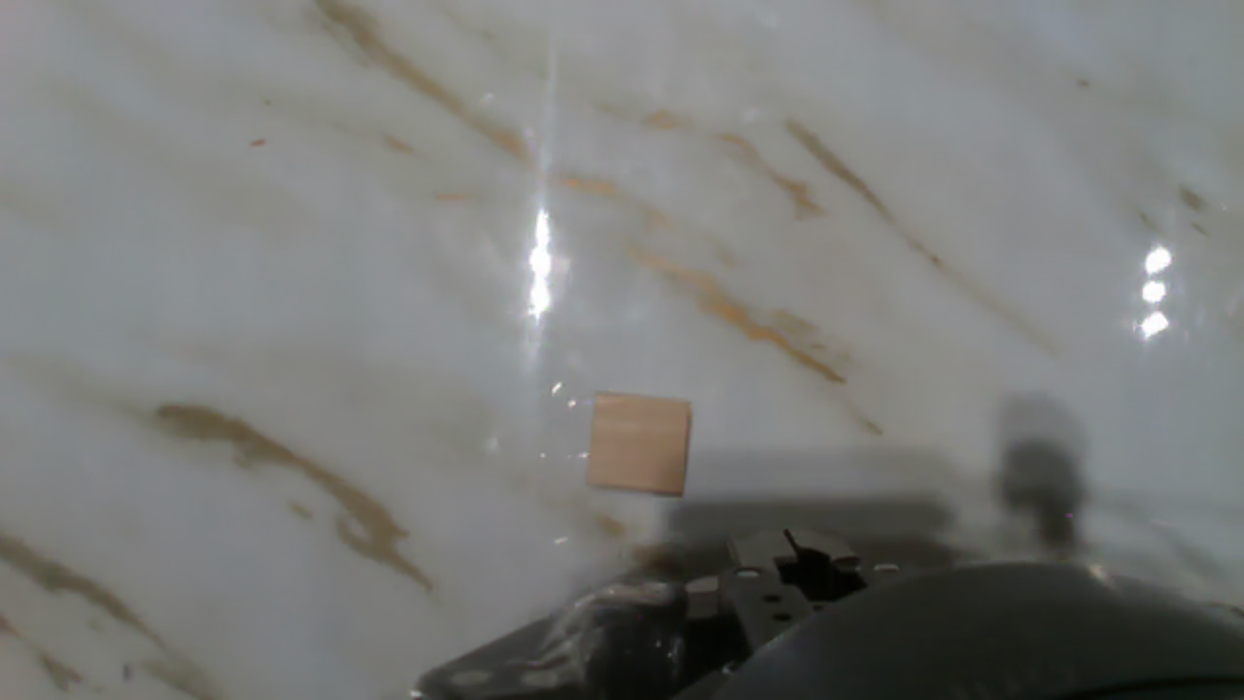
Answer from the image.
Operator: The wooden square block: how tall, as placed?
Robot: 29 millimetres
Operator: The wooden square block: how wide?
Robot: 29 millimetres
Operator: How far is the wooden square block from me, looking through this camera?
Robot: 273 millimetres
